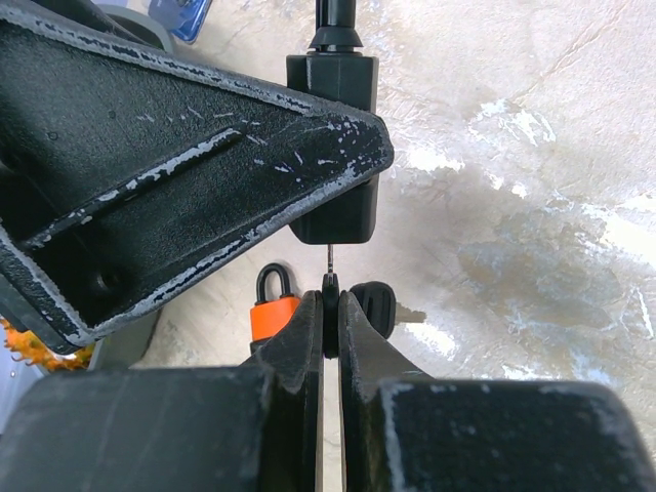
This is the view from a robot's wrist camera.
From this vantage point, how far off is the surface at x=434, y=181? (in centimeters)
It's 24.7cm away.
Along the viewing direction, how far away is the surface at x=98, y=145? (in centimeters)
It's 8.4cm away.
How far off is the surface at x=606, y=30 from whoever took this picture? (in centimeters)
Depth: 20.0cm.
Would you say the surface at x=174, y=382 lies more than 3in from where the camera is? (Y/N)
N.
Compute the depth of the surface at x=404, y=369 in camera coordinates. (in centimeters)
I'd say 3.4cm.
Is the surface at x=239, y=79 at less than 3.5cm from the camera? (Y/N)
N.
